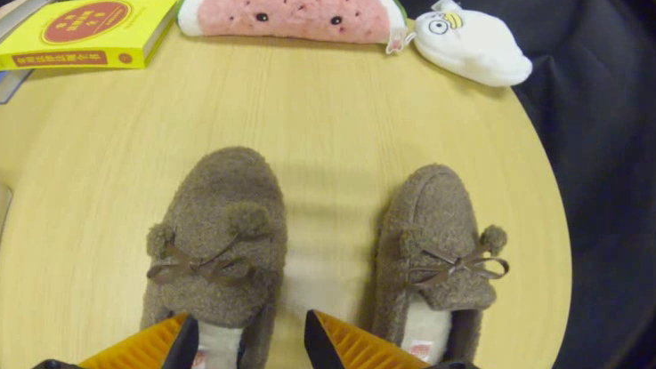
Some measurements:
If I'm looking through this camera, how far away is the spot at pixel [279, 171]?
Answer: 241 millimetres or so.
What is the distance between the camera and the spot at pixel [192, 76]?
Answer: Somewhere near 275 millimetres.
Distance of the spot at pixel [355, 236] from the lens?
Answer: Looks like 229 millimetres.
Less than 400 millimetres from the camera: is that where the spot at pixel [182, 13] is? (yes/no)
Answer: Yes.
